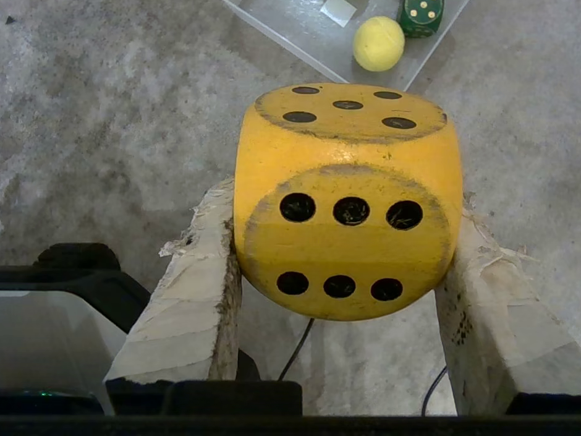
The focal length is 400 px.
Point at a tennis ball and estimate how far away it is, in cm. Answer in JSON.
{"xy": [380, 41], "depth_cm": 48.6}
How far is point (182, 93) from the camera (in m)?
0.562
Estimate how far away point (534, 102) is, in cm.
54.1
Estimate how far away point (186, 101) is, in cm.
56.3
